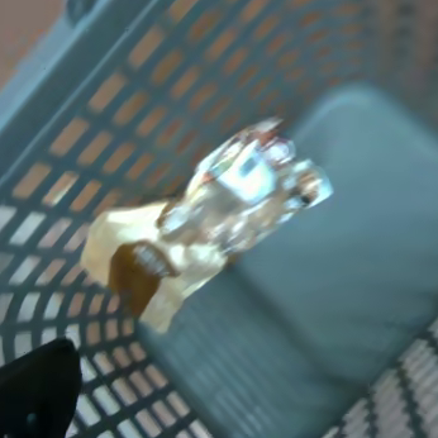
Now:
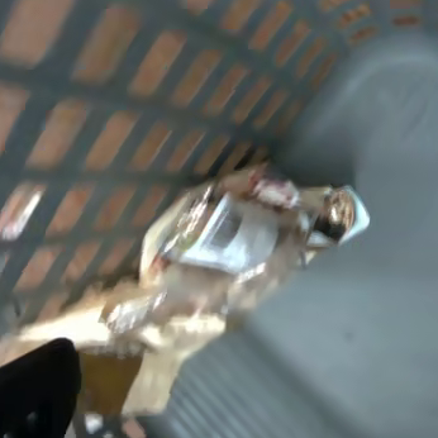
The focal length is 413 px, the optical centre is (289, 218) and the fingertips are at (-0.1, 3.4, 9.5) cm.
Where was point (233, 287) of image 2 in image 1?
[239, 224]
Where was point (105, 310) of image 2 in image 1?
[165, 209]
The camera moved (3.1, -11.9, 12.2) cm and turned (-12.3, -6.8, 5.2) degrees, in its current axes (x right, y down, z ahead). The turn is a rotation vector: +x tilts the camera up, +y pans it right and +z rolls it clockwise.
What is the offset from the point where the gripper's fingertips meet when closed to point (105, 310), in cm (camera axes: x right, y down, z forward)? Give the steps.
Same point in image 1: (165, 209)
Lens distortion: small
Without the rotation = (165, 209) rotated by (12.3, 6.8, -5.2) degrees = (210, 129)
Disparity in y = 129 - 310 = -181 px
Pixels from centre = 129 - 218 = -89 px
Depth = (focal length * move down - pixels from centre * move ahead) / disparity = (413 * (-11.9) - (-89) * 12.2) / (-181) = (-4914.7 - (-1085.8)) / (-181) = -3828.9 / (-181) = 21.2 cm
Right of the camera = (x - centre x) * depth / focal length = (105 - 289) * 21.2 / 413 = -9.4 cm
Down from the camera = (y - centre y) * depth / focal length = (310 - 218) * 21.2 / 413 = 4.7 cm
From the fingertips = (right, down, depth) - fingertips = (-9.4, 4.7, 21.2) - (-0.1, 3.4, 9.5) = (-9.3, 1.3, 11.7) cm
Between the fingers? no
